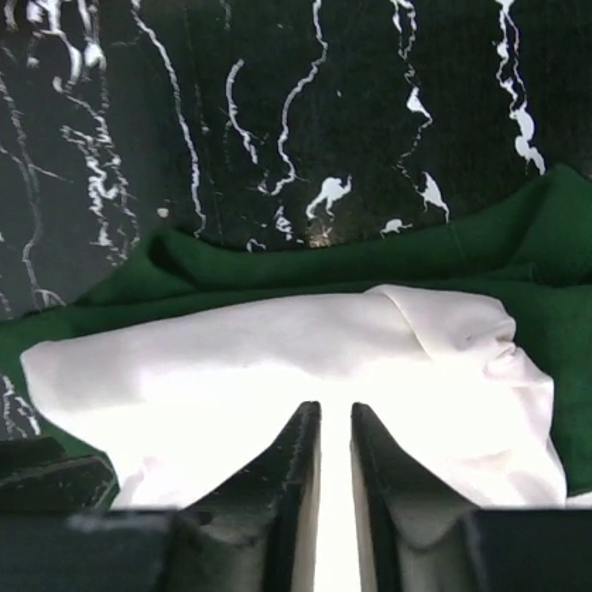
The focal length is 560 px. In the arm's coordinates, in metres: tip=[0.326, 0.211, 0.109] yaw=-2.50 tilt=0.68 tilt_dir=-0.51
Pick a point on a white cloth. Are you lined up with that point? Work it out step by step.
White cloth: pixel (184, 396)
Where the gripper would land if lowered straight down: (376, 368)
Gap right in the image ≈ -0.076 m
Gap up in the image ≈ -0.016 m
Image right, in the arm's axes = (cos(yaw), sin(yaw)) = (cos(-2.50), sin(-2.50)) = (-0.801, -0.598)
Image up, in the arm's axes = (-sin(yaw), cos(yaw)) = (0.598, -0.801)
Move = gap right × image right + gap up × image up = -0.076 × (-0.801, -0.598) + (-0.016) × (0.598, -0.801) = (0.051, 0.058) m
Target = tip + move = (0.326, 0.211) + (0.051, 0.058) = (0.377, 0.269) m
Length of the move = √(0.051² + 0.058²) = 0.077 m
Lined up (within 0.02 m)? 0.077 ≥ 0.02, so no
